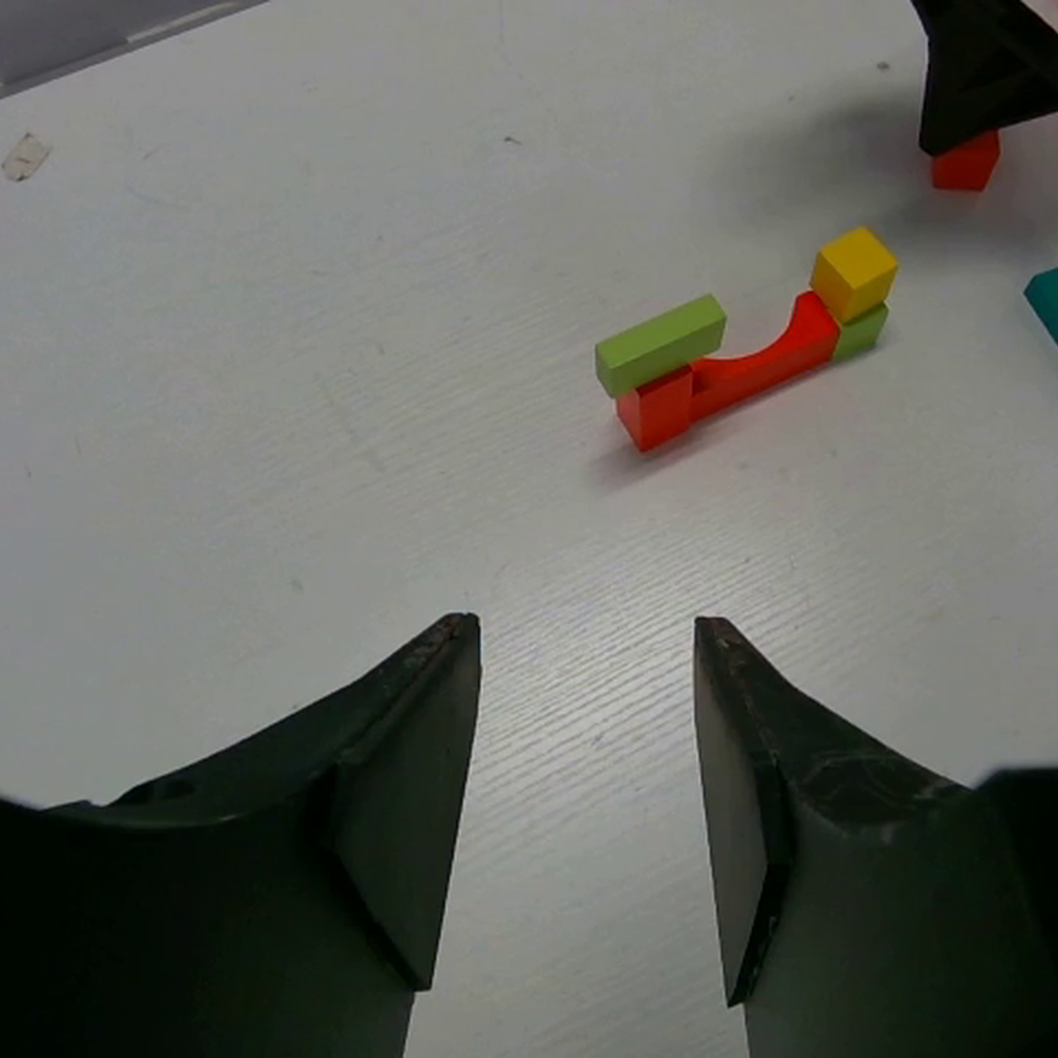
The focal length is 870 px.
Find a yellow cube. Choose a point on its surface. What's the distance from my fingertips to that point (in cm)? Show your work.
Where the fingertips would meet: pixel (582, 634), depth ≈ 14.9 cm
Yellow cube: pixel (856, 270), depth ≈ 35.9 cm
Ahead = object depth − fingertip depth = 35.9 − 14.9 = 21.0 cm
Right of the fingertips ≈ 10.6 cm
Down from the fingertips ≈ -12.8 cm
Straight-line distance = √(ahead² + right² + down²) = √(21.0² + 10.6² + (-12.8)²) = 26.8 cm
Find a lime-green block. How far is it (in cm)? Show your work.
Pixel: (662, 342)
Opposite edges: (598, 373), (725, 317)
Size in the image = √((725 − 598)² + (373 − 317)²) = 139 px
Physical size ≈ 5.2 cm
Depth = focal length × physical size ÷ size in the image = 870 × 5.2 ÷ 139 = 32.5 cm
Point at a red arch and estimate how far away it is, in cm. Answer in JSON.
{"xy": [746, 371], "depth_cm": 37.5}
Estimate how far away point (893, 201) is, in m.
0.434
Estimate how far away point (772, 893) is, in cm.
7.6
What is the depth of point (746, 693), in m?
0.105
